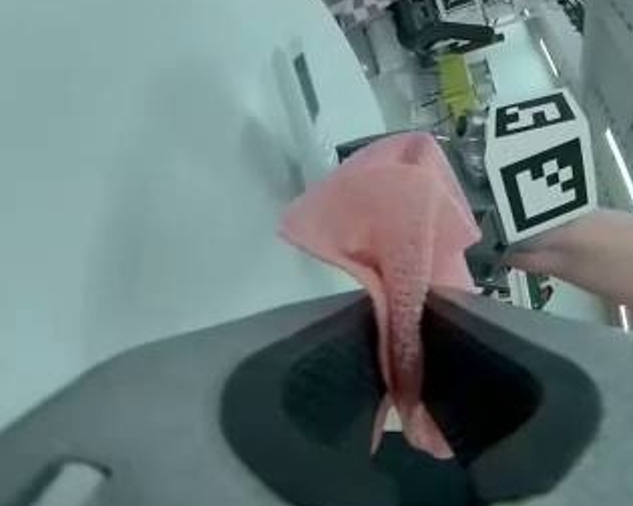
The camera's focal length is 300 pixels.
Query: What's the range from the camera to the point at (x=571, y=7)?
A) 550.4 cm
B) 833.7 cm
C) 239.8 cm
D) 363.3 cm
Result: C) 239.8 cm
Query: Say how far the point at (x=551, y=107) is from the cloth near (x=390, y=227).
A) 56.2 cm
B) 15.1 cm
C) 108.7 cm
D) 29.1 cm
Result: B) 15.1 cm
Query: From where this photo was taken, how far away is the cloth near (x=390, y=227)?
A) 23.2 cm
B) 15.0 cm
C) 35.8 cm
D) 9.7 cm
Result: D) 9.7 cm
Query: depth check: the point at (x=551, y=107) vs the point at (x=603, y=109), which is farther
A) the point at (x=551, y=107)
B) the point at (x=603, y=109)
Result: B) the point at (x=603, y=109)
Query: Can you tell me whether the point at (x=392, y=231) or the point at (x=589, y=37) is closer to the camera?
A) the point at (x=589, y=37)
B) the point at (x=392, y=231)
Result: B) the point at (x=392, y=231)
